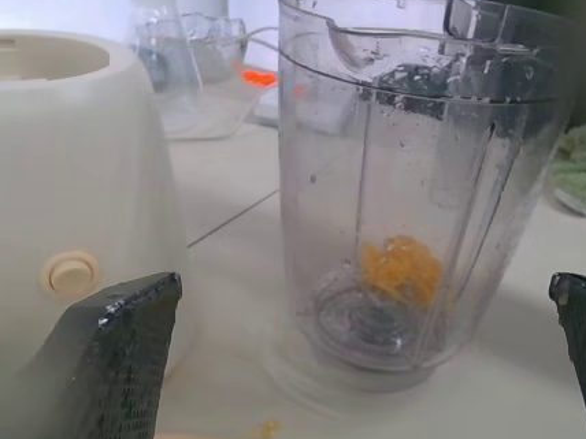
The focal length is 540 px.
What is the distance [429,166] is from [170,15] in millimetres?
457

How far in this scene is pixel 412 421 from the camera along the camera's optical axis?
25.6cm

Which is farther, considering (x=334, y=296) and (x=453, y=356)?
(x=453, y=356)

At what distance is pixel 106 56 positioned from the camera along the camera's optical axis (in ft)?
0.79

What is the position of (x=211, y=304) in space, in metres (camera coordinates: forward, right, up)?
(0.326, -0.050, -0.052)

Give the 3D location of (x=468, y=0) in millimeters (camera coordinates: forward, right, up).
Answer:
(261, 85, 106)

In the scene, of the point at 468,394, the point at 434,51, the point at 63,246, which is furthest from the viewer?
the point at 468,394

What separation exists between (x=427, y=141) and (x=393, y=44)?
0.03 metres

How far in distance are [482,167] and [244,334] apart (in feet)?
0.56

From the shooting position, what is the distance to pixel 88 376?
0.208ft

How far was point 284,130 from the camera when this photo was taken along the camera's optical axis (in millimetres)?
223

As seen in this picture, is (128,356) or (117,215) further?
(117,215)

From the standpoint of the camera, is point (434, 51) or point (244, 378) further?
point (244, 378)

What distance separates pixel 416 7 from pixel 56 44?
174 mm

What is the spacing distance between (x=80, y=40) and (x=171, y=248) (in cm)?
10.5

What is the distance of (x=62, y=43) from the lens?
0.26 meters

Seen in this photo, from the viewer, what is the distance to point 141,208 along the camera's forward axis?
230 mm

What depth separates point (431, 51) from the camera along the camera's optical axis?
0.556 ft

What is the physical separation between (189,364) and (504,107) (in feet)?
0.65

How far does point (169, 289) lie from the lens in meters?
0.09

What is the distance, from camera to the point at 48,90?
191 millimetres

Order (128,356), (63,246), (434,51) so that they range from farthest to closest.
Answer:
(63,246), (434,51), (128,356)

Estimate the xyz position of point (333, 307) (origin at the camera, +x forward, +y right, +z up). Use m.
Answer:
(0.246, 0.018, -0.041)
